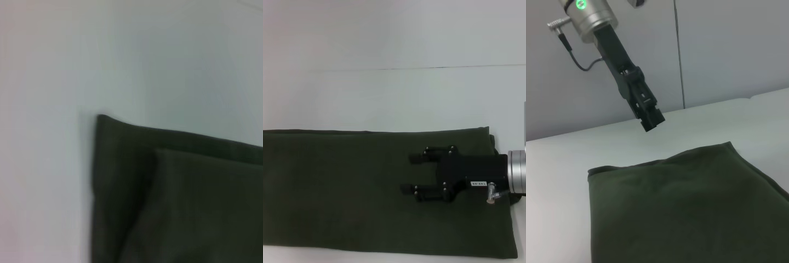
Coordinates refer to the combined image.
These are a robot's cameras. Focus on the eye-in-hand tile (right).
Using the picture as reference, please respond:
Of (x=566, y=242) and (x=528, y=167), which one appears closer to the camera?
(x=566, y=242)

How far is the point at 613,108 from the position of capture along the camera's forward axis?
793 millimetres

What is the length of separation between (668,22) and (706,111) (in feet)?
0.723

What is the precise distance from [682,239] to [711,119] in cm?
40.1

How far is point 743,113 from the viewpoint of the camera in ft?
2.378

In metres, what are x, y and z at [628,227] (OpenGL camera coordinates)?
(-0.032, -0.107, -0.372)

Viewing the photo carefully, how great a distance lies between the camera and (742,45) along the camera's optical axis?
0.821 metres

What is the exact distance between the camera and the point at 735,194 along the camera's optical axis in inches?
16.18

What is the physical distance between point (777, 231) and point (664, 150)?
279mm

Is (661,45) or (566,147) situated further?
(661,45)

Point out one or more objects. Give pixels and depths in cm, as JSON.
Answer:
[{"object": "shirt", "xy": [694, 208], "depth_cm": 39.3}, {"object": "grey wall", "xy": [750, 49], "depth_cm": 83.1}]

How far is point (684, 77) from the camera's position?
31.87 inches

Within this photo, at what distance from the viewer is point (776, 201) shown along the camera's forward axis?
389 mm

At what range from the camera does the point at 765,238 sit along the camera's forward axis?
1.096 feet

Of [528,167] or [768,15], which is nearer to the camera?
[528,167]

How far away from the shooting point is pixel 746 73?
849 mm

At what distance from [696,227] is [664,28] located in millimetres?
521

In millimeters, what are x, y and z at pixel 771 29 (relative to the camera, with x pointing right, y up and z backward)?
(285, 253, -829)
